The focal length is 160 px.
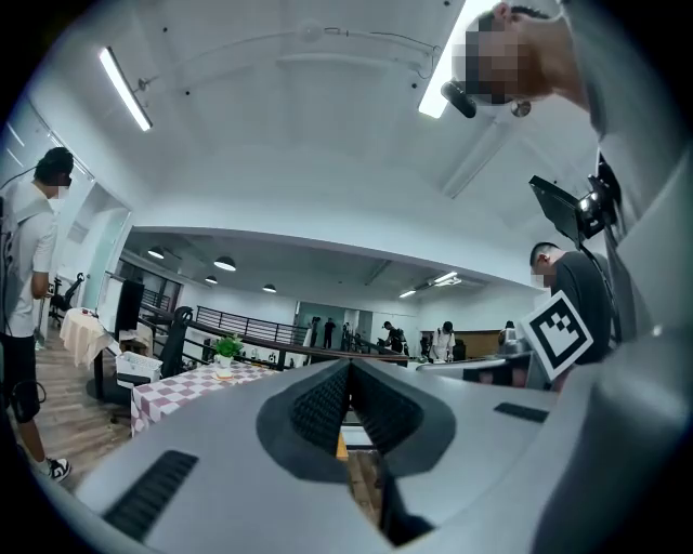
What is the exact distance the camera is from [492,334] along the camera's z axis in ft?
11.759

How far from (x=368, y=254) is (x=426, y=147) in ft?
5.855

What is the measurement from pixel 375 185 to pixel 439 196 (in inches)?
41.70

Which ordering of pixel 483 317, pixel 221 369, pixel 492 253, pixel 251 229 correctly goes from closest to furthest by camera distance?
pixel 221 369, pixel 251 229, pixel 492 253, pixel 483 317

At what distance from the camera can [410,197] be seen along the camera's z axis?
213.8 centimetres

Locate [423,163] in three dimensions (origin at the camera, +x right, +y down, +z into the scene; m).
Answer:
(1.169, -1.742, 2.045)

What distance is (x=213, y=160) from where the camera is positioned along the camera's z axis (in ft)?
6.660

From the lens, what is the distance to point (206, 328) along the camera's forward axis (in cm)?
141.8

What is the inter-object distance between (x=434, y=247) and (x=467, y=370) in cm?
212.6

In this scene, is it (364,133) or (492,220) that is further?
(492,220)

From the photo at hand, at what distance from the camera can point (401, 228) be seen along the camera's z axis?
1956mm

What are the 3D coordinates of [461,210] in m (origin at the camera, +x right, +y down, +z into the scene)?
(1.861, -1.103, 2.214)

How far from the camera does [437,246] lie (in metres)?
1.947

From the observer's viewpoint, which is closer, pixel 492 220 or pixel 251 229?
pixel 251 229

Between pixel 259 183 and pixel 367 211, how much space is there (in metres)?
1.573

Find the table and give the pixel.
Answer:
(183,384)

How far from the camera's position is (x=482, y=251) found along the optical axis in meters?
2.036

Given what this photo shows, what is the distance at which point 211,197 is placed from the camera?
71.48 inches
